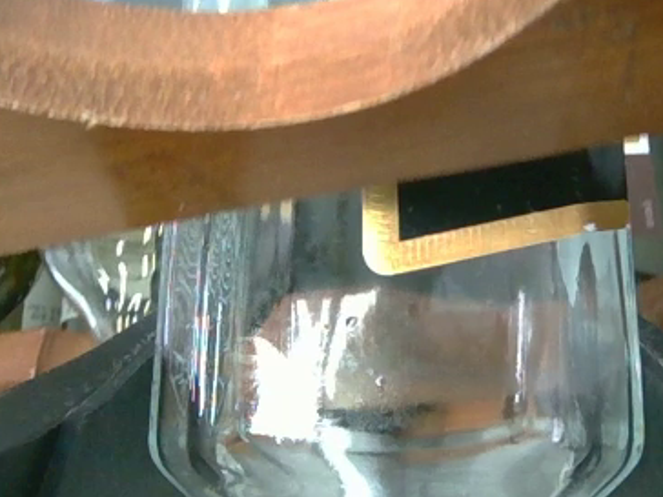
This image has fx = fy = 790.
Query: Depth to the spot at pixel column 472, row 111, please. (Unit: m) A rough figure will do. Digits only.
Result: 0.07
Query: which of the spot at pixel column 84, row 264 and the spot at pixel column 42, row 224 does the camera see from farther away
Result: spot at pixel column 84, row 264
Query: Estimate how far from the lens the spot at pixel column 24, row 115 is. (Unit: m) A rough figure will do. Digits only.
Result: 0.08
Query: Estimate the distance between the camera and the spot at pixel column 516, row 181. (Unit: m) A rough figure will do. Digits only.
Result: 0.10
